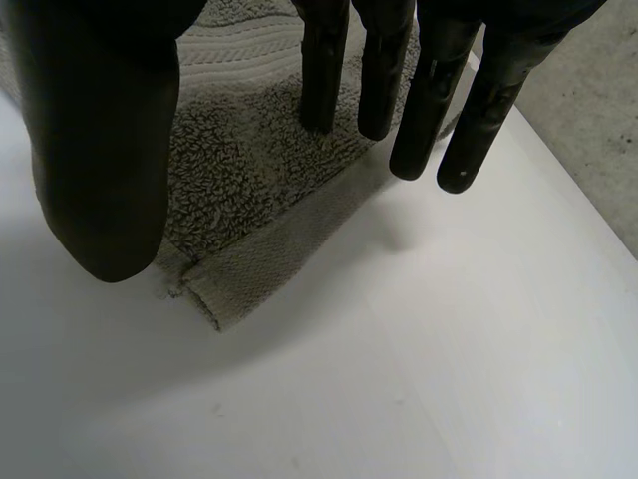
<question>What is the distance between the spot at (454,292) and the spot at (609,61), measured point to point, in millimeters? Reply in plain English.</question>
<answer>Going straight from the spot at (454,292) to the spot at (609,61) covers 534 mm.</answer>
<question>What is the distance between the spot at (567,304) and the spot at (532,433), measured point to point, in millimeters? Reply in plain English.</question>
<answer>Going straight from the spot at (567,304) to the spot at (532,433) covers 127 mm.</answer>
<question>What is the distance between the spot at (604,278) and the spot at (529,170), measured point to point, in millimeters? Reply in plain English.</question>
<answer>Going straight from the spot at (604,278) to the spot at (529,170) covers 137 mm.</answer>
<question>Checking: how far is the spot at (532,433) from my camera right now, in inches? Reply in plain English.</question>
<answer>The spot at (532,433) has a depth from the camera of 6.3 in.</answer>
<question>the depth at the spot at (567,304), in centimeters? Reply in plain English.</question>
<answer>Looking through the camera, the spot at (567,304) is about 25.6 cm away.</answer>
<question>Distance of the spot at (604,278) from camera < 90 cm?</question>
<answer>yes</answer>
